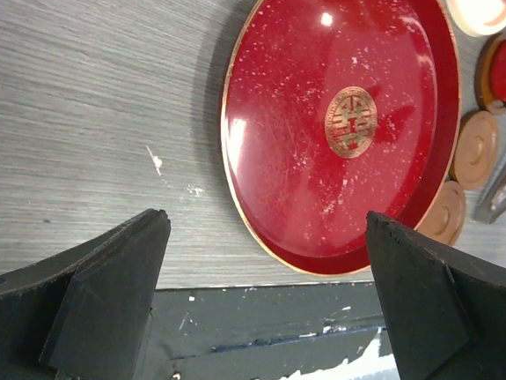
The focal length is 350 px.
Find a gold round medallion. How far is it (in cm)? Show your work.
Position in the image: (351, 120)
Edges: (351, 86), (351, 158)
Span in pixels = 158 - 86 = 72 px
True span: about 7.0 cm
Depth = focal length * true span / span in pixels = 350 * 7.0 / 72 = 34.0 cm
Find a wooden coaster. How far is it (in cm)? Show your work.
Position in the image: (474, 161)
Edges: (467, 189), (486, 111)
Span in pixels = sqrt((486 - 467)^2 + (189 - 111)^2) = 80 px
True span: about 10.8 cm
Depth = focal length * true span / span in pixels = 350 * 10.8 / 80 = 47.3 cm
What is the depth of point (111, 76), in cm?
22.6
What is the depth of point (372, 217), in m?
0.14
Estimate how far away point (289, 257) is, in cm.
31.7
